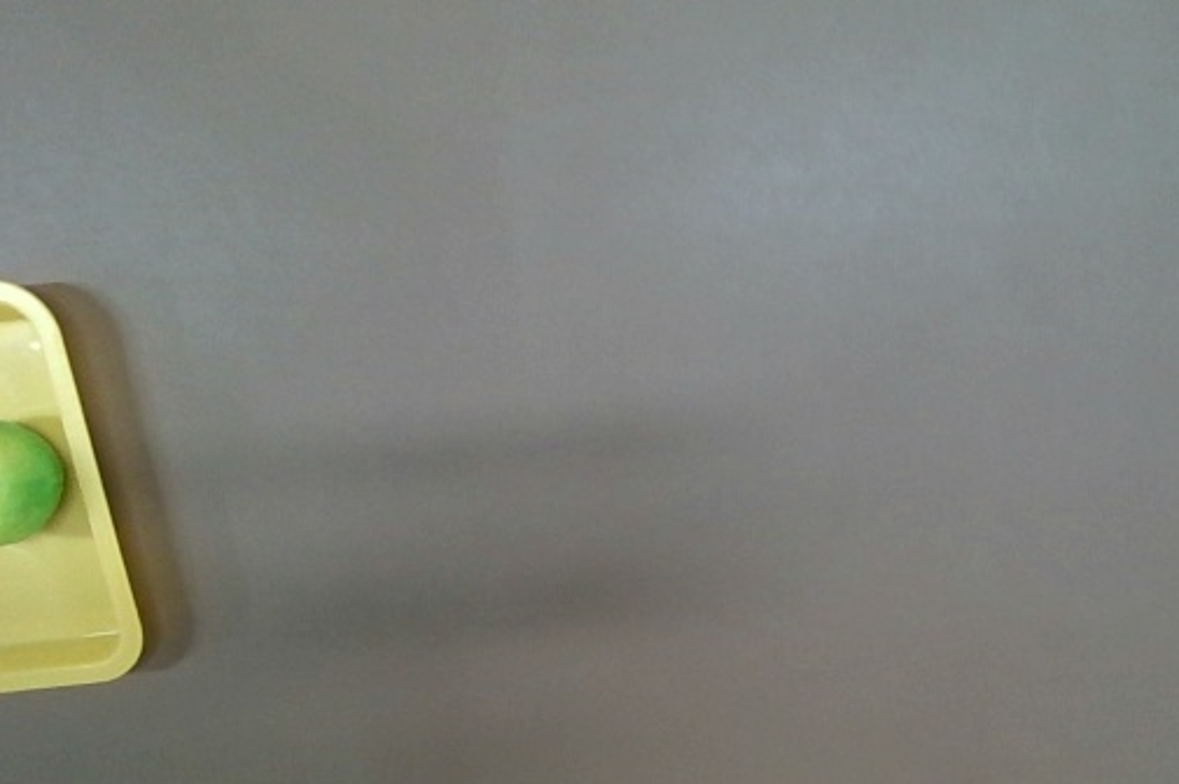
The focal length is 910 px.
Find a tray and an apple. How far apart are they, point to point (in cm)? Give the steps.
Tray: at (52, 633), depth ≈ 61.6 cm
Apple: at (3, 484), depth ≈ 53.6 cm
Offset across the image ≈ 10.5 cm
Depth offset = 61.6 − 53.6 = 8.0 cm
Total distance = √(offset across the image² + depth offset²) = √(10.5² + 8.0²) = 13.2 cm
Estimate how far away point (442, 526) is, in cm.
60.2
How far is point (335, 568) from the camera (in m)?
0.610
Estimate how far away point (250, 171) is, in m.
0.547
